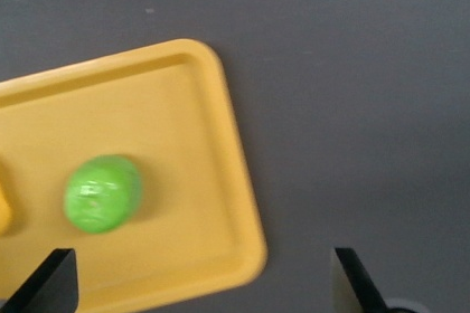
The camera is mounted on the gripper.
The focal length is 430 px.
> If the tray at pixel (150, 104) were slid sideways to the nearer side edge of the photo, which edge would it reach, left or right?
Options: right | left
left
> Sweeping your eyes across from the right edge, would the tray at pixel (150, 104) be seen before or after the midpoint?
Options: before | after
after
